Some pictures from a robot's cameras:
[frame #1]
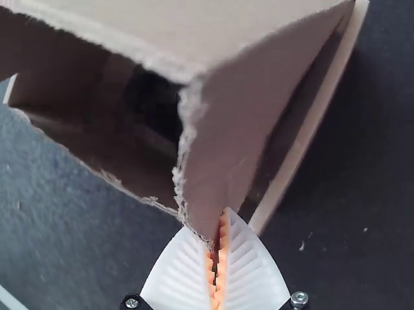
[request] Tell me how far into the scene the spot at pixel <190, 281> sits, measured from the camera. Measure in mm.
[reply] 115 mm
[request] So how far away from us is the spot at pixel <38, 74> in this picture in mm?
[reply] 196 mm
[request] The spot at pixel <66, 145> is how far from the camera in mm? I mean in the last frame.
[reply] 189 mm
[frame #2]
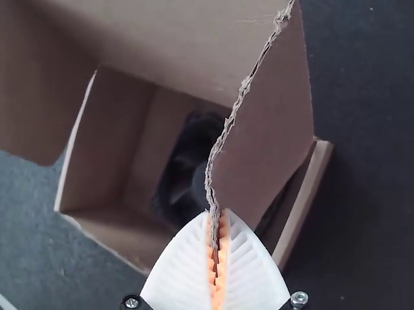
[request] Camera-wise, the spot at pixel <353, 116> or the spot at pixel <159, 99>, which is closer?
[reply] The spot at pixel <353, 116>
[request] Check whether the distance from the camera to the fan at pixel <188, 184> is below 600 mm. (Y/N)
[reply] Y
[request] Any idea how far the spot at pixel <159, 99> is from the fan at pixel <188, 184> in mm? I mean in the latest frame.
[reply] 91 mm
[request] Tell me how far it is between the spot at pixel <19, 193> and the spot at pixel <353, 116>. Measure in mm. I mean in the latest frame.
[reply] 406 mm
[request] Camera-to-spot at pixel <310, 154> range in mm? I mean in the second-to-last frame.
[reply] 223 mm
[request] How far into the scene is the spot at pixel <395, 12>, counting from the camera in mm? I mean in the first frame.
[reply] 196 mm
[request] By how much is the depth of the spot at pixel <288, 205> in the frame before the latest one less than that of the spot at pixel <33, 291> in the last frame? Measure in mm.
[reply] 172 mm
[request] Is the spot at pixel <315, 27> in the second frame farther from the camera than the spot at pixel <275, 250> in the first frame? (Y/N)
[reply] Y
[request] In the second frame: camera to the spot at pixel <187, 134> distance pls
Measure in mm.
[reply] 297 mm
